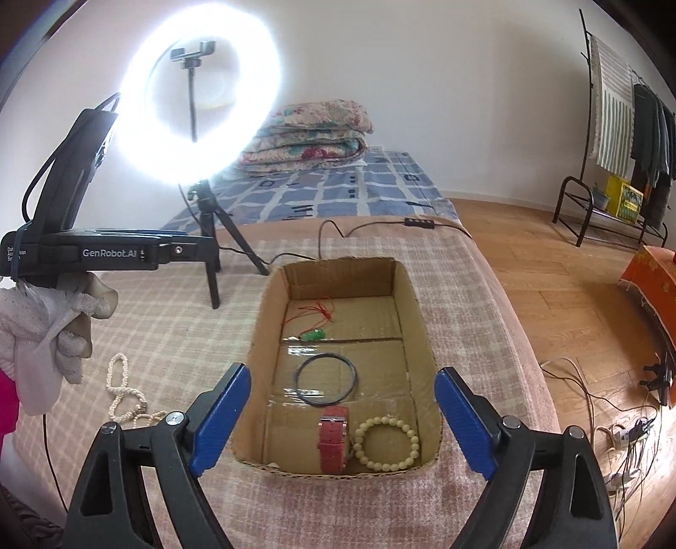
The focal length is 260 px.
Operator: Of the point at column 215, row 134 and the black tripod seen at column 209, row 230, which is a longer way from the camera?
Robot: the black tripod seen at column 209, row 230
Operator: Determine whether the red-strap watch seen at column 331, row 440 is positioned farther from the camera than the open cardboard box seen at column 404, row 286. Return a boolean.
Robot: false
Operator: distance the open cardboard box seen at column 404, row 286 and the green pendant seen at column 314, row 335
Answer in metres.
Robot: 0.128 metres
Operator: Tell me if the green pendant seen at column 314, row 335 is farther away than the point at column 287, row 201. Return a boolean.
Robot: false
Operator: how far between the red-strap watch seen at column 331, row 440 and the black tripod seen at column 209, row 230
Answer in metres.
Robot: 0.343 metres
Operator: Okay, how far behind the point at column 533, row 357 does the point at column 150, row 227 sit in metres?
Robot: 0.449 metres
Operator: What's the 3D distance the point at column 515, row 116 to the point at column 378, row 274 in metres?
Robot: 1.738 metres
